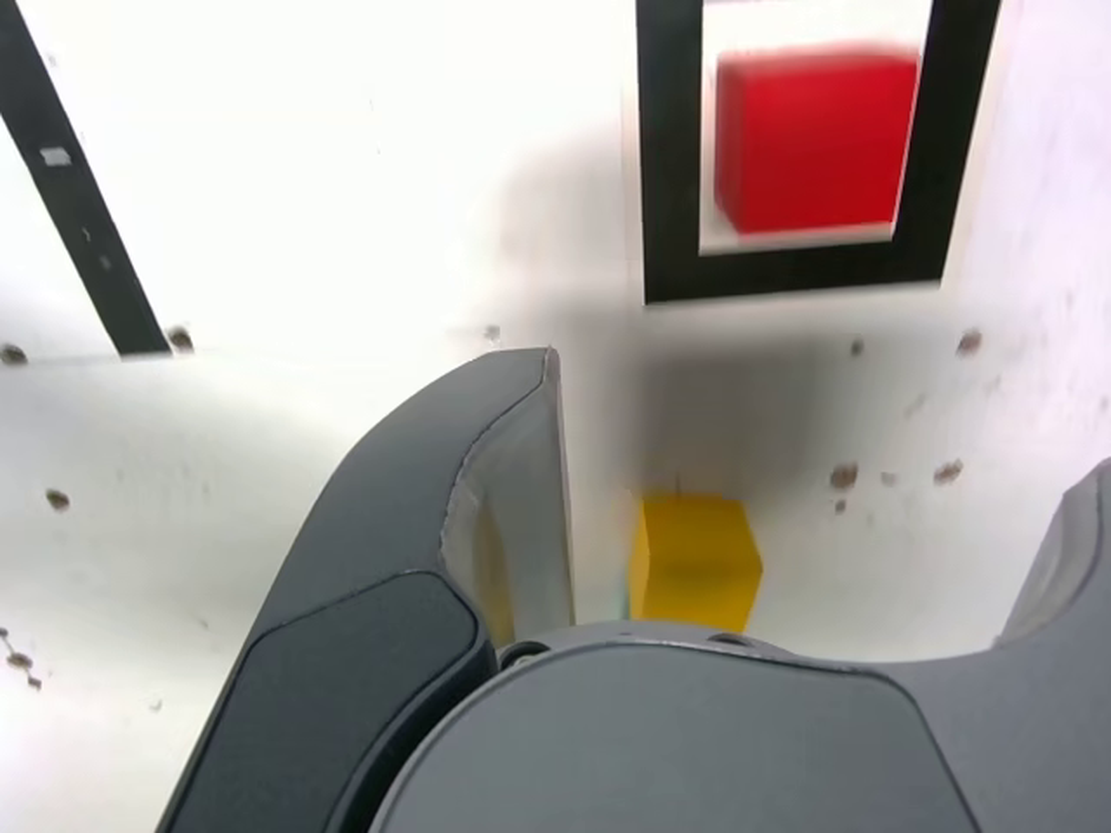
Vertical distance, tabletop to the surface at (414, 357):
0.0 centimetres
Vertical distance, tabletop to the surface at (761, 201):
4.1 centimetres
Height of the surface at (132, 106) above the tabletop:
0.0 centimetres
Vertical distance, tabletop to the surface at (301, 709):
17.7 centimetres
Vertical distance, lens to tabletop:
21.6 centimetres
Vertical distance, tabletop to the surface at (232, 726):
17.8 centimetres
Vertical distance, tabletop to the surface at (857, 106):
4.1 centimetres
